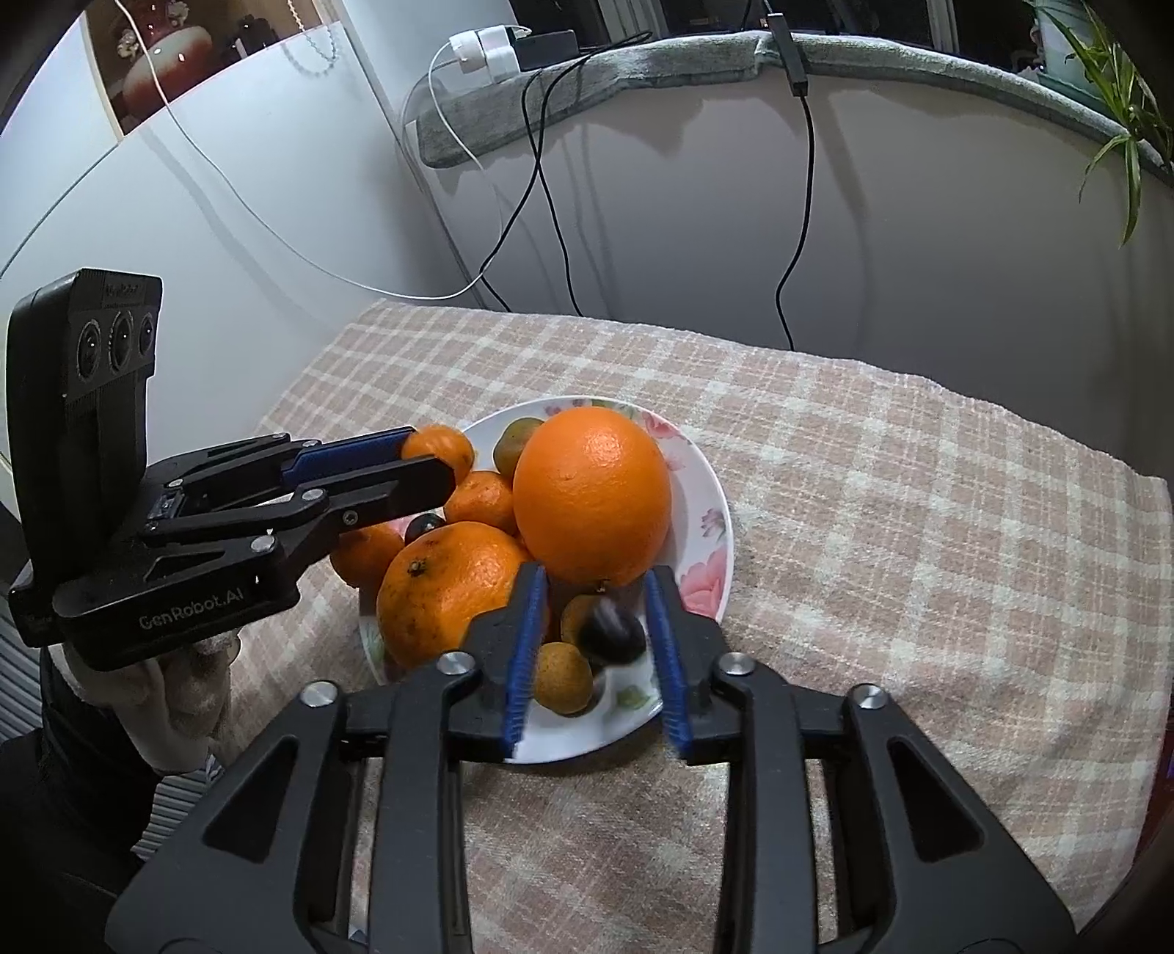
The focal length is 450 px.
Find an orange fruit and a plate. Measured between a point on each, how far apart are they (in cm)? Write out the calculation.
Orange fruit: at (593, 492), depth ≈ 15.7 cm
Plate: at (698, 548), depth ≈ 17.5 cm
Difference across the image ≈ 4.9 cm
Depth difference = 17.5 − 15.7 = 1.8 cm
Straight-line distance = √(difference across the image² + depth difference²) = √(4.9² + 1.8²) = 5.2 cm
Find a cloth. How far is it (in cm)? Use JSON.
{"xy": [927, 544], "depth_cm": 16.7}
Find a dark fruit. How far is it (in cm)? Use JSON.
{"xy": [596, 624], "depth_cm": 15.6}
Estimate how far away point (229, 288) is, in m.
0.350
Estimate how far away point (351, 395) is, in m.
0.380
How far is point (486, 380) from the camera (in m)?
0.328
